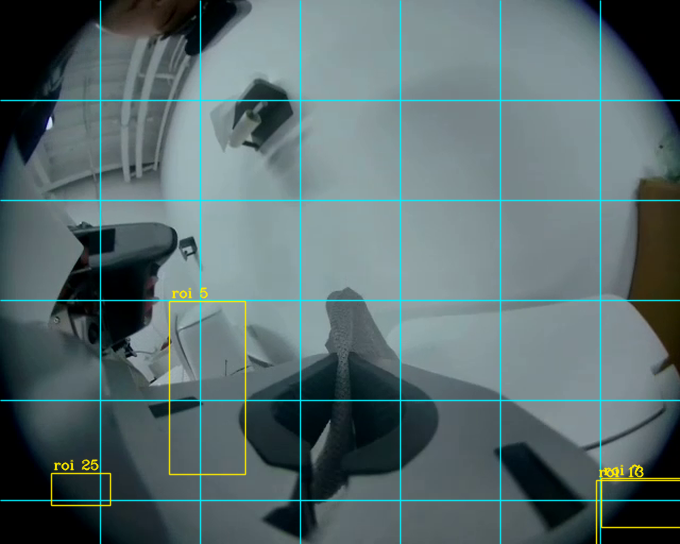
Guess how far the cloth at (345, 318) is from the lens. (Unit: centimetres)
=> It's roughly 11.9 centimetres from the lens.
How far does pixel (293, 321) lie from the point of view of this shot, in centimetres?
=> 60.5 centimetres, roughly.
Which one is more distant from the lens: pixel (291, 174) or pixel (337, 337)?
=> It would be pixel (291, 174).
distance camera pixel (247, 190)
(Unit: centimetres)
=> 47.4 centimetres, roughly.
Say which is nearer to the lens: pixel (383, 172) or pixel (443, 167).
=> Pixel (443, 167) sits closer.
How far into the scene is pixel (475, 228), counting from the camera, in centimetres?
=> Looks like 22.6 centimetres.
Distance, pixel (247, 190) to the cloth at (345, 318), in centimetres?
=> Straight line: 58.3 centimetres.
